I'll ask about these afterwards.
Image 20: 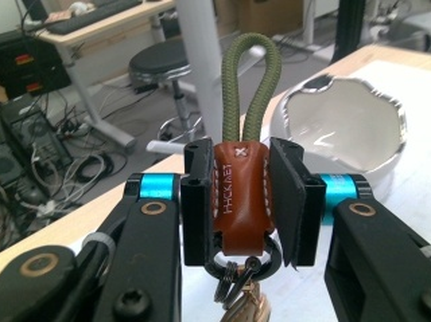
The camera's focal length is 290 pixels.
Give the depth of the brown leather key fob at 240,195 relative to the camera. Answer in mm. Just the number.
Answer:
100
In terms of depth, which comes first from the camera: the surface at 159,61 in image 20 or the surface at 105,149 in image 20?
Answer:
surface at 159,61 in image 20
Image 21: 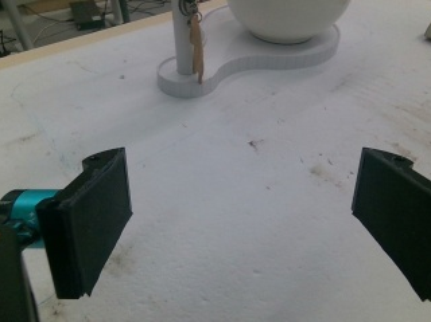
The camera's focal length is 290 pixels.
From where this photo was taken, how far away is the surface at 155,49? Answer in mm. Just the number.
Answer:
332
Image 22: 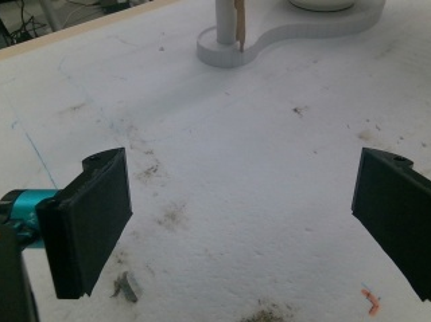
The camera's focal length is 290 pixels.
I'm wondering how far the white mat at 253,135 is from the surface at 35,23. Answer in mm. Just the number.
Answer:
1824
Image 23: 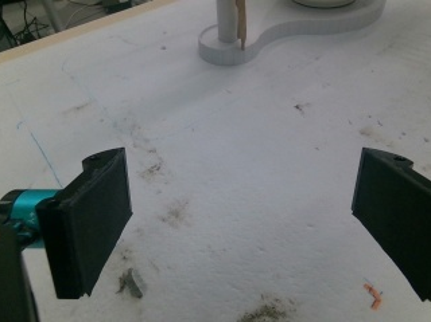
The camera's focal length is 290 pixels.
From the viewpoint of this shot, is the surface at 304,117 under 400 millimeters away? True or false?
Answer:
True.
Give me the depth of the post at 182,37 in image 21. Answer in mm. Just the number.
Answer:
246
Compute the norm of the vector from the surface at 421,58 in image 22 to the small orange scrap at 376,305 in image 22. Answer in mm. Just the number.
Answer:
243
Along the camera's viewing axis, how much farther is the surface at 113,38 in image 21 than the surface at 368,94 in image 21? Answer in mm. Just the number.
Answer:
69
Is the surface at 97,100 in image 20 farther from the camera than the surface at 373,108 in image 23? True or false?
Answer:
True.
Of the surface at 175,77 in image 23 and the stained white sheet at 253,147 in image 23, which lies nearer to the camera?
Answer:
stained white sheet at 253,147 in image 23
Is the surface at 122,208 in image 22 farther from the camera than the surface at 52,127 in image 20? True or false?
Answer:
False.
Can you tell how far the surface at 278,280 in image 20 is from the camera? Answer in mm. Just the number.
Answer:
266
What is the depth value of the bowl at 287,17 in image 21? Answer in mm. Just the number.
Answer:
280
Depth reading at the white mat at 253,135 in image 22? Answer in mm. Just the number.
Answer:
206
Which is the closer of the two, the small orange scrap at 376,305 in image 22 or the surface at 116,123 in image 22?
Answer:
small orange scrap at 376,305 in image 22
